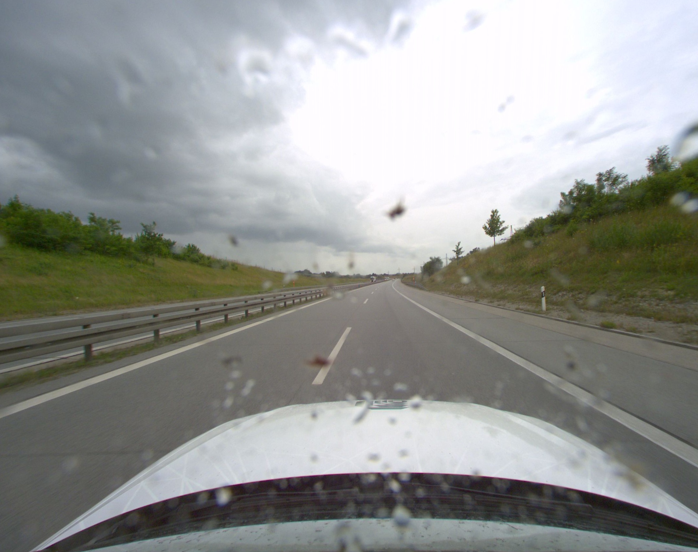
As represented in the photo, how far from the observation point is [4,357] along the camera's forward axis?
17.1 ft

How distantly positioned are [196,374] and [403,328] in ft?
20.4

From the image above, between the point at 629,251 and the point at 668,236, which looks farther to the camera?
the point at 629,251

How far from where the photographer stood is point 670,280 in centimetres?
993

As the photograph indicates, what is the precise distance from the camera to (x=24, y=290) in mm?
22602

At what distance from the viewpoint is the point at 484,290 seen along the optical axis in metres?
25.4

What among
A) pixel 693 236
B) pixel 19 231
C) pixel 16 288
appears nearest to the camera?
pixel 693 236

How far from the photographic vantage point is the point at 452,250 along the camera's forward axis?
2460 inches

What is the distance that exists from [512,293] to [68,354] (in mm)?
21019

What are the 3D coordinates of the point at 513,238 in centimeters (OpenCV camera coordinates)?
(2178, -483, 4012)

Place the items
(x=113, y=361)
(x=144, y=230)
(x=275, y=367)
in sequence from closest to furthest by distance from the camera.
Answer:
(x=275, y=367), (x=113, y=361), (x=144, y=230)

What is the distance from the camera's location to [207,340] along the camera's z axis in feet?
28.9

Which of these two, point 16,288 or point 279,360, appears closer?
point 279,360

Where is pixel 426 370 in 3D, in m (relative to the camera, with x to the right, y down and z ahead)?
(1.33, 1.57, 5.21)

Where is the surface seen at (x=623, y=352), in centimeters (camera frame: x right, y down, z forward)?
(562, 154, 596)

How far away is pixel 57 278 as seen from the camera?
2691cm

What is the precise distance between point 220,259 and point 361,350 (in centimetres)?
6837

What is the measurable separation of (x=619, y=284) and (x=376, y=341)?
10.7m

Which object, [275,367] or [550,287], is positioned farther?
[550,287]

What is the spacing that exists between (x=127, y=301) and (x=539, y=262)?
3272 centimetres

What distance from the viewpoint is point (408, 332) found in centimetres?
931

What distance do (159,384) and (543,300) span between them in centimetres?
1390

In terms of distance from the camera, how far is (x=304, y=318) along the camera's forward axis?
540 inches
